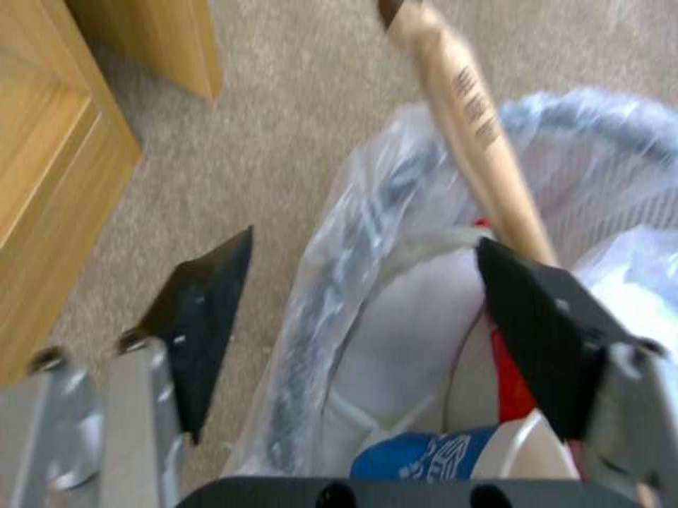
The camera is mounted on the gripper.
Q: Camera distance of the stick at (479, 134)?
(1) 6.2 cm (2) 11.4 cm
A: 2
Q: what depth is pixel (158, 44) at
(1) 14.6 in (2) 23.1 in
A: 1
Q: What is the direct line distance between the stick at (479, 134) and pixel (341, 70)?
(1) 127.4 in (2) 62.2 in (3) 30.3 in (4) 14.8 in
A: 4
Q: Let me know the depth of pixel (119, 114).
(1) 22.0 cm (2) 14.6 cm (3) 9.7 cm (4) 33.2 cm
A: 4
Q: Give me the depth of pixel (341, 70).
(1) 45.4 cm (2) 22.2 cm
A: 1
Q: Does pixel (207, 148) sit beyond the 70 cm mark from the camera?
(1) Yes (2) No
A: 2
